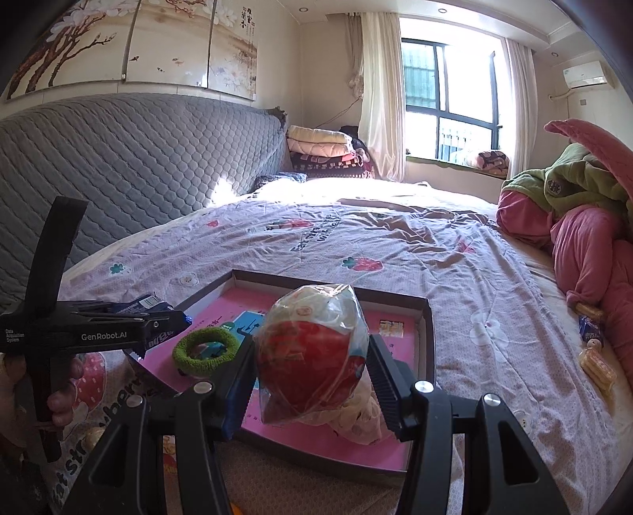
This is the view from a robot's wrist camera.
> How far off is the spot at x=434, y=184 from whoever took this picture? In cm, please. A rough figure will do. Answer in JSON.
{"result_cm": 235}
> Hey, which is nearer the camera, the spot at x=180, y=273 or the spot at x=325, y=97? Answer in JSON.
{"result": "spot at x=180, y=273"}
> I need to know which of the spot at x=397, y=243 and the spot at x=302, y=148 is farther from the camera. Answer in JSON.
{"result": "spot at x=302, y=148"}
